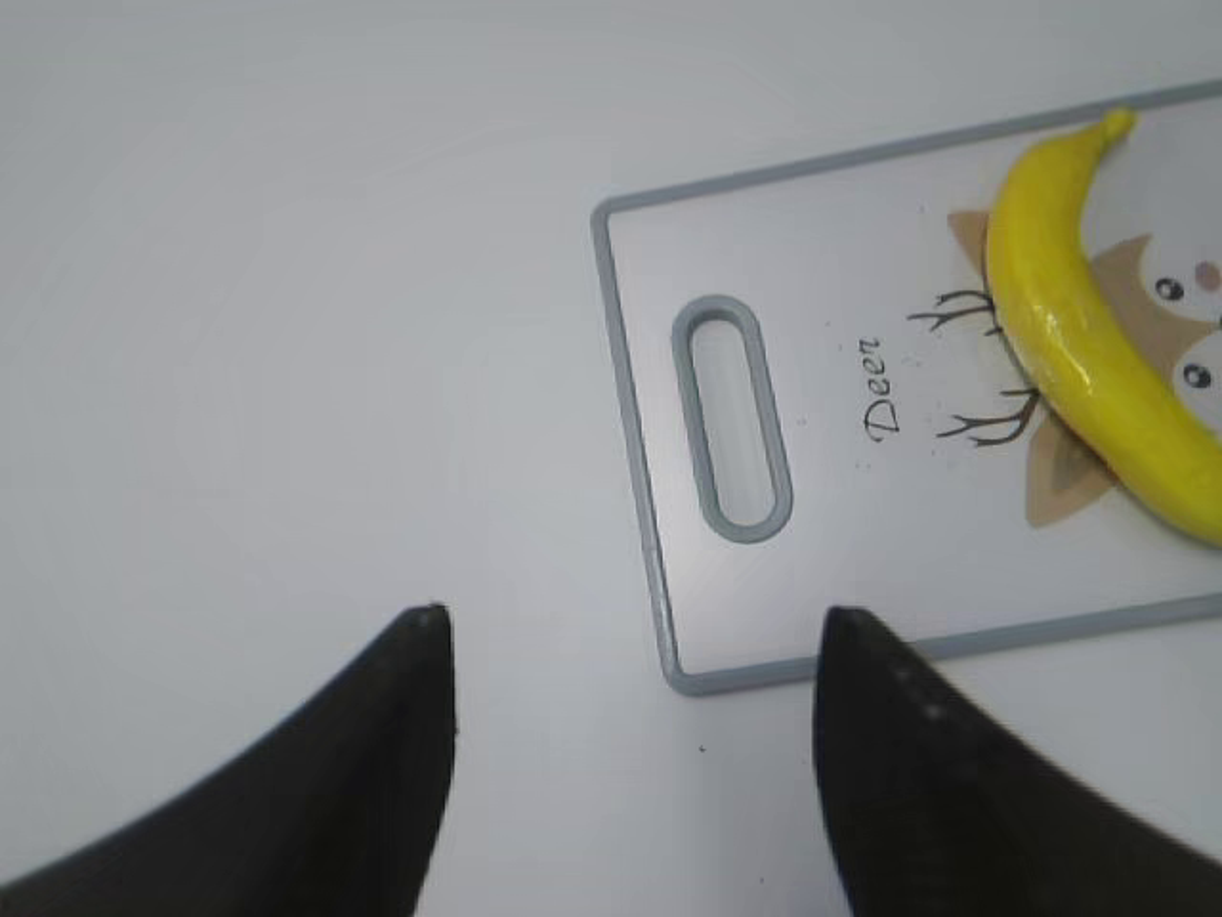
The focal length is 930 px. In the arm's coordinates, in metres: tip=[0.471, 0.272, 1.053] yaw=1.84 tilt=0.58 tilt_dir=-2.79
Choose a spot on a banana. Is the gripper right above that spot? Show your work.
Banana: at (1072, 344)
Spot straight below the gripper: (655, 654)
Offset right in the image ≈ 0.165 m
Offset up in the image ≈ 0.124 m
Image right, in the arm's axes = (cos(yaw), sin(yaw)) = (cos(1.84), sin(1.84)) = (-0.266, 0.964)
Image up, in the arm's axes = (-sin(yaw), cos(yaw)) = (-0.964, -0.266)
Move = offset right × image right + offset up × image up = 0.165 × (-0.266, 0.964) + 0.124 × (-0.964, -0.266) = (-0.163, 0.126) m
New position = tip + move = (0.471, 0.272) + (-0.163, 0.126) = (0.308, 0.398) m
Distance to move = √((-0.163)² + 0.126²) = 0.206 m
Lined up (within 0.02 m)? 0.206 ≥ 0.02, so no
